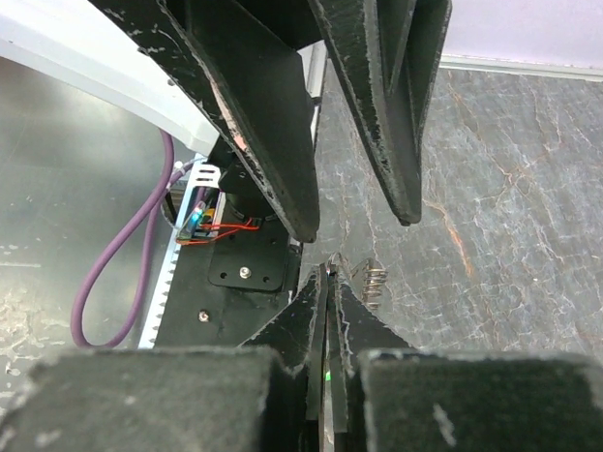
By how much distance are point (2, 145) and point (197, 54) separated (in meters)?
0.477

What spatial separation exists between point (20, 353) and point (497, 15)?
654 mm

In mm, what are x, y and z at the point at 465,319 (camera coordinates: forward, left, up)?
(374, -151, -87)

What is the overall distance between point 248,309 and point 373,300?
0.115 metres

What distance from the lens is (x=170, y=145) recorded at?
0.462 m

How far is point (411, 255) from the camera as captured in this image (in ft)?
1.338

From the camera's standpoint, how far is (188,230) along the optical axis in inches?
16.26

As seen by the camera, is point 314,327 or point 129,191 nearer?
point 314,327

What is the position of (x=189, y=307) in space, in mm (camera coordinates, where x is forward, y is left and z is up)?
(386, 101, -74)

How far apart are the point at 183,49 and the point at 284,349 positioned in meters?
0.087

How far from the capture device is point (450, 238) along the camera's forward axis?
1.360 feet

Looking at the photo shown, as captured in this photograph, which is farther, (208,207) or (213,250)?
(208,207)

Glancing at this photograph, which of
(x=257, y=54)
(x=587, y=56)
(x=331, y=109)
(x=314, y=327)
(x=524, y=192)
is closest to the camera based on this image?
(x=314, y=327)

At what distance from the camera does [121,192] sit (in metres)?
0.451

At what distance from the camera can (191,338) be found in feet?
1.224

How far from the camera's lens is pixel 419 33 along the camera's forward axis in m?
0.136

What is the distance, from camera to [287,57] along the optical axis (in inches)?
6.28

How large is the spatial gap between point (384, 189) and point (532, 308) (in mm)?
330

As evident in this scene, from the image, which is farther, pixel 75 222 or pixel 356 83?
pixel 75 222

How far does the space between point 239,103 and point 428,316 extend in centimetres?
31.1

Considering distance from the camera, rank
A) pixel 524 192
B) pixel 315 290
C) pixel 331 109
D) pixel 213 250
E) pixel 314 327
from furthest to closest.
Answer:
pixel 331 109, pixel 524 192, pixel 213 250, pixel 315 290, pixel 314 327

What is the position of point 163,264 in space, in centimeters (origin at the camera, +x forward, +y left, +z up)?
(41.0, 13.1, -3.7)

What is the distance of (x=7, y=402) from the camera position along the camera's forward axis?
0.356 meters
